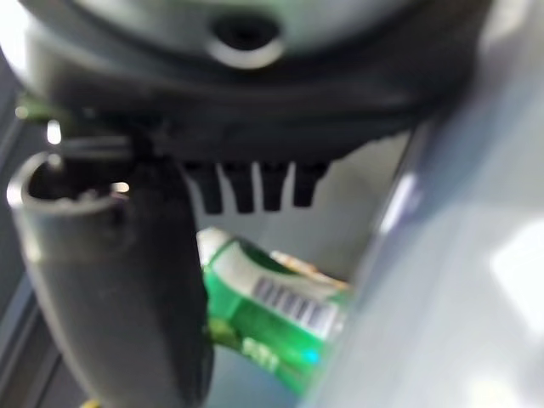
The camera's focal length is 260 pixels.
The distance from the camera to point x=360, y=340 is 7.3 centimetres.
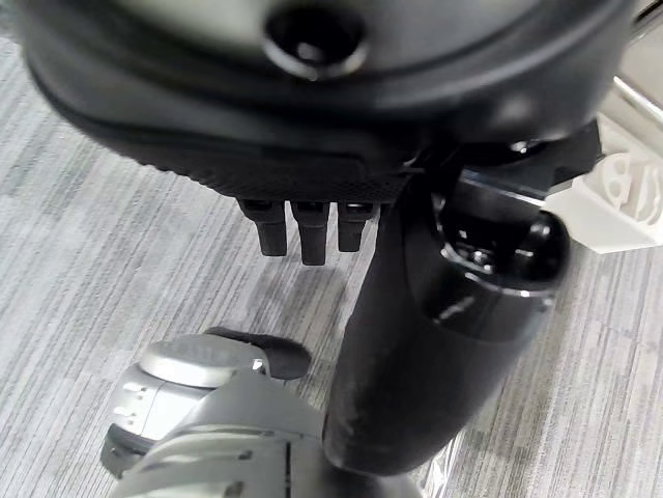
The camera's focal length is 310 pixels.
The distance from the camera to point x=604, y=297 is 80.4 centimetres.
